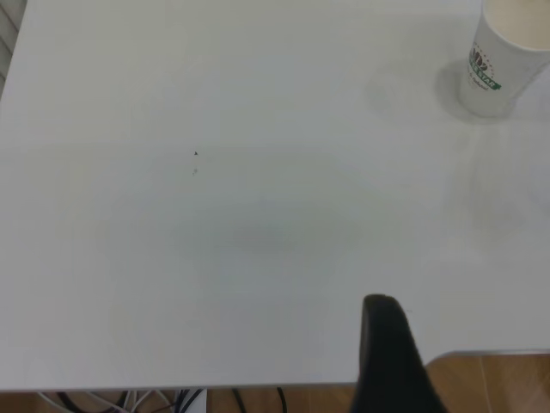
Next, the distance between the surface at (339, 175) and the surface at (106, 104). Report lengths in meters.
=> 0.267m.
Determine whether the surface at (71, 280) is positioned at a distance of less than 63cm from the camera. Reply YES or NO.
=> YES.
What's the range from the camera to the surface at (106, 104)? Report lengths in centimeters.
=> 58.3cm.
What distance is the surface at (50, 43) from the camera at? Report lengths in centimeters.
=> 62.1cm.
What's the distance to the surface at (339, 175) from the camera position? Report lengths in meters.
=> 0.544m.
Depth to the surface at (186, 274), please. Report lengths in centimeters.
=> 49.9cm.
